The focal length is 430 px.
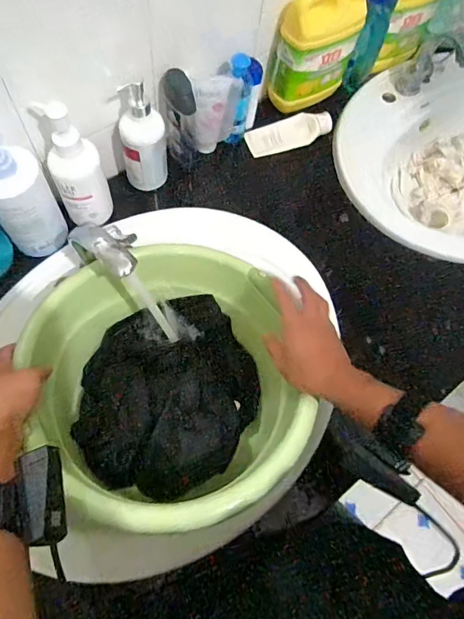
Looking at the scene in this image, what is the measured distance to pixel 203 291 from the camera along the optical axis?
0.66 meters

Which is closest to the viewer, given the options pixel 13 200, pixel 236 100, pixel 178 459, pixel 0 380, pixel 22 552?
pixel 22 552

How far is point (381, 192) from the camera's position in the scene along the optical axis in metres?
0.77

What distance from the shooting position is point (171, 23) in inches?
22.32

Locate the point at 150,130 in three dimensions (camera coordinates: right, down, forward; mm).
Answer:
(-122, -267, 602)

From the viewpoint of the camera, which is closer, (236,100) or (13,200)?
(13,200)

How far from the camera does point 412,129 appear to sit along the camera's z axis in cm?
88.7

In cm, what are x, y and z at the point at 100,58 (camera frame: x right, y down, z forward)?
(-19.0, -36.1, 56.7)

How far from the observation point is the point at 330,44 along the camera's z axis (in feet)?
2.22

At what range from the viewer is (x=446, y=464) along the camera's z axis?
1.385 feet

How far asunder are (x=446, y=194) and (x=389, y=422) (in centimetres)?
63.7

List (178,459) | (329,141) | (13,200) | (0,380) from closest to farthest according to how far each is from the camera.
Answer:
(0,380), (13,200), (178,459), (329,141)

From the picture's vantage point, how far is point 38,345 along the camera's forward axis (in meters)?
0.51

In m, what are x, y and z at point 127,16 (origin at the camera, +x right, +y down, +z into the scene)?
(-0.145, -0.409, 0.543)

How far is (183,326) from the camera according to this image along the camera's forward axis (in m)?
0.66

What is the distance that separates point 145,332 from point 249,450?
22.2 centimetres

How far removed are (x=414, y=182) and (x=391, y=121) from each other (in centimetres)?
14.4

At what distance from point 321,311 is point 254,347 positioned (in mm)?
148

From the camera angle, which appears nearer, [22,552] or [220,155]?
[22,552]

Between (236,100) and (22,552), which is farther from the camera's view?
(236,100)

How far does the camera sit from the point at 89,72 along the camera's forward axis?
1.877 ft

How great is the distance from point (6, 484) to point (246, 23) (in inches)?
26.12

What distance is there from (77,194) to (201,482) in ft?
1.37
